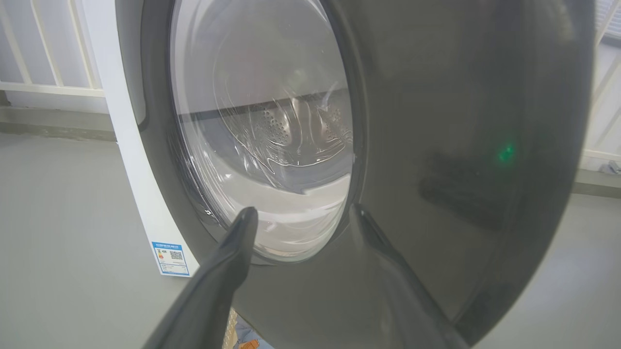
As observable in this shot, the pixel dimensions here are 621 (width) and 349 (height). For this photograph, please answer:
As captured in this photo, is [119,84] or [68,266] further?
[68,266]

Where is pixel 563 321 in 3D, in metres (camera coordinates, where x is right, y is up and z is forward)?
(0.693, -0.370, 0.613)

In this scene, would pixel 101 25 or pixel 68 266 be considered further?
pixel 68 266

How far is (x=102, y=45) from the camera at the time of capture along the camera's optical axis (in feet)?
1.065

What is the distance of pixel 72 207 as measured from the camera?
2.554 ft

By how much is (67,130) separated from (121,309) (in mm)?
1186

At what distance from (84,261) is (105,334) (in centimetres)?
24.7

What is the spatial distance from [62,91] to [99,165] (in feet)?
1.902

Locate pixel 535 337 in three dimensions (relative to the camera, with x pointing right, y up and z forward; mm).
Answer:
(564, -379, 568)

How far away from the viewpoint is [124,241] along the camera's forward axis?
68.5 cm

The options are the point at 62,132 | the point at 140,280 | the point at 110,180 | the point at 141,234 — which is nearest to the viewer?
the point at 140,280

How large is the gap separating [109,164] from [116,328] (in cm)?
85.2

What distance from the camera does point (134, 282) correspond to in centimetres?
57.9

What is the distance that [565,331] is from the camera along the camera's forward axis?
0.588 meters

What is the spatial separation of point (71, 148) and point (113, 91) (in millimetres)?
1172

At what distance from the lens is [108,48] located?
32.6 centimetres

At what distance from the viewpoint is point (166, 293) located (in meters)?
0.566

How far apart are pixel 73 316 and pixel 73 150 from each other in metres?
1.008

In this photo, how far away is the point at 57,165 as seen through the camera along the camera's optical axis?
38.57 inches

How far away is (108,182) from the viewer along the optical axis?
92.8 centimetres

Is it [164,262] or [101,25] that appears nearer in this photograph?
[101,25]

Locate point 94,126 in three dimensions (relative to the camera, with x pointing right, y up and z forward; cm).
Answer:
(-114.0, 32.0, 119.7)

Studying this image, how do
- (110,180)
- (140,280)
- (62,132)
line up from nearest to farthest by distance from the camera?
(140,280)
(110,180)
(62,132)
